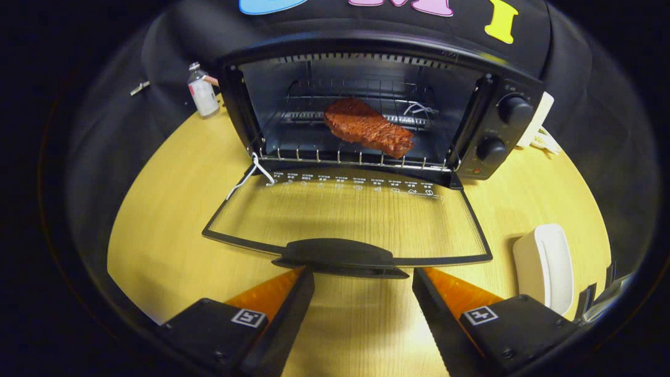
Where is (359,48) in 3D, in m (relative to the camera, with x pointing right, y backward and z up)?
(0.013, -0.114, 0.119)

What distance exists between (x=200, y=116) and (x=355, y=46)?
53.8 centimetres

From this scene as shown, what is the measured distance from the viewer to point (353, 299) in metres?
0.16

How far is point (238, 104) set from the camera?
0.17 metres

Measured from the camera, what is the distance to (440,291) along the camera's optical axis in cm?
9.2

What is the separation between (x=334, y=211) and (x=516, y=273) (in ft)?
0.78

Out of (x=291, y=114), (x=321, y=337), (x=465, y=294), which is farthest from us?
(x=291, y=114)

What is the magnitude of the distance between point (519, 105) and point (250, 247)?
31.3 cm

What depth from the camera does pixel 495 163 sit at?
173 mm

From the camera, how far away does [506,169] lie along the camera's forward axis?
9.68 inches

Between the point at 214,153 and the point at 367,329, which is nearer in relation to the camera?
the point at 367,329

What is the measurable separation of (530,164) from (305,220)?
414mm

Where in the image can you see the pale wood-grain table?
(163, 204)

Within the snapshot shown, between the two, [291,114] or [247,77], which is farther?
[291,114]

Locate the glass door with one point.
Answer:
(355, 217)

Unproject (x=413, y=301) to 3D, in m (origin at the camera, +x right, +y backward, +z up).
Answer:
(0.069, -0.152, -0.122)

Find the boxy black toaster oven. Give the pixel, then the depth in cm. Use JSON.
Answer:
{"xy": [504, 124], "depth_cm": 13.6}

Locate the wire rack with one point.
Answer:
(306, 156)

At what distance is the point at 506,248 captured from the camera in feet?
0.54

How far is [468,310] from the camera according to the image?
65 mm

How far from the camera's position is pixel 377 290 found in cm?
16.6
